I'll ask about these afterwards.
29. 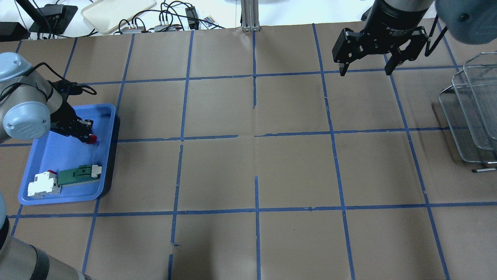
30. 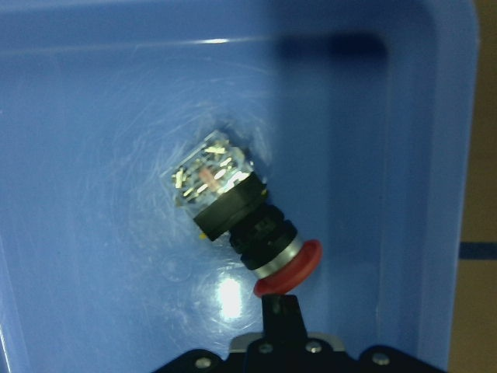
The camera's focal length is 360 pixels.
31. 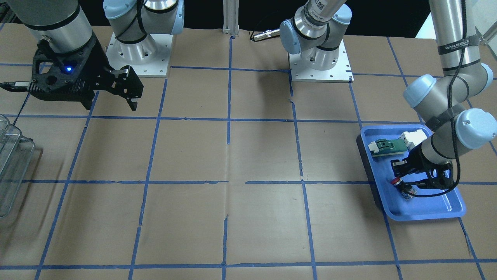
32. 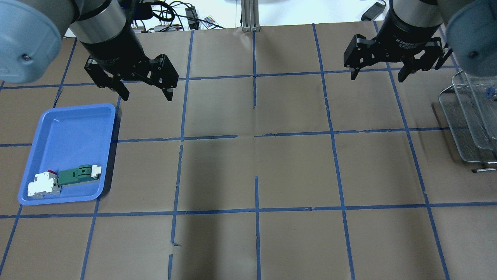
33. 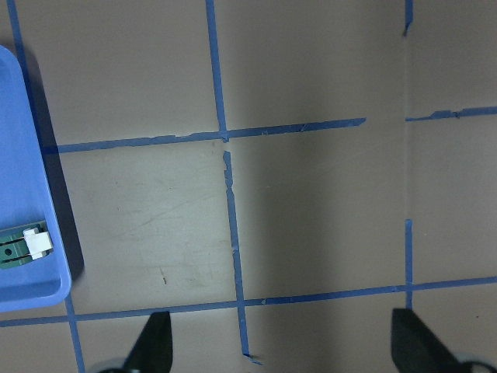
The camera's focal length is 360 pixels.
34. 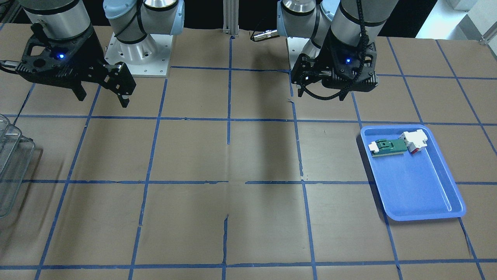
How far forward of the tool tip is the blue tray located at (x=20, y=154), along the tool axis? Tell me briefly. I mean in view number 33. 31.6 centimeters along the approach axis.
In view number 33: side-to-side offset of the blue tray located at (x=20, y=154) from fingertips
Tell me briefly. 31.3 centimeters to the left, approximately.
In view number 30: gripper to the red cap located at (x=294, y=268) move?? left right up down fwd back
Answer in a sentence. The move is 0.8 centimeters to the right, 1.9 centimeters up and 0.8 centimeters forward.
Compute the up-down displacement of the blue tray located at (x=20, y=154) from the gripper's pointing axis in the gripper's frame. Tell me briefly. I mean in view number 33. Should be 6.7 centimeters up.
